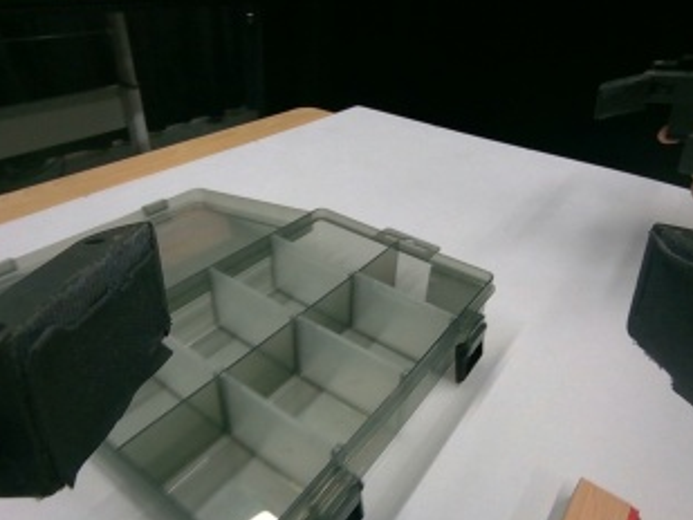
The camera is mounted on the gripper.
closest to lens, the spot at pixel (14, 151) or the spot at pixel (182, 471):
spot at pixel (182, 471)
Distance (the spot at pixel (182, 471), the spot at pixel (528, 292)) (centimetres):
24.0
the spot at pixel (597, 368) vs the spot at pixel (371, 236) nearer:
spot at pixel (597, 368)
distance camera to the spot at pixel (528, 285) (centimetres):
33.8
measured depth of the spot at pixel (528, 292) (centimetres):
33.1
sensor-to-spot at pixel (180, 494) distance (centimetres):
20.1
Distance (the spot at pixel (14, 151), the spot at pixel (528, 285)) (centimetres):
183.4
